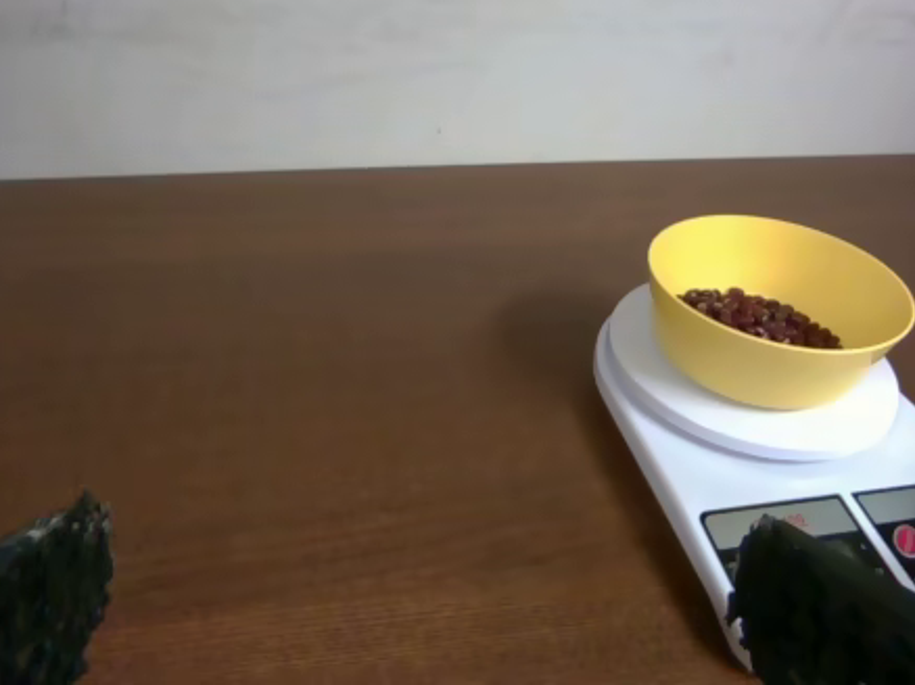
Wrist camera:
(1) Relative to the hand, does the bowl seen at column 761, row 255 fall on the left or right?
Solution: right
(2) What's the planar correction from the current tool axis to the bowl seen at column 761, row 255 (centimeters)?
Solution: 17.9 cm to the right, 6.4 cm down
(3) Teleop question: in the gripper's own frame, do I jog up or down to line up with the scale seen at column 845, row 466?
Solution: down
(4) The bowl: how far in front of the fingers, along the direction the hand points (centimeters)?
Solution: roughly 27.6 cm
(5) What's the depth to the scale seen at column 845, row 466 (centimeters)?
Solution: roughly 30.3 cm
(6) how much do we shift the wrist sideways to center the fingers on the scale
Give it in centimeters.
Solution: 18.5 cm to the right
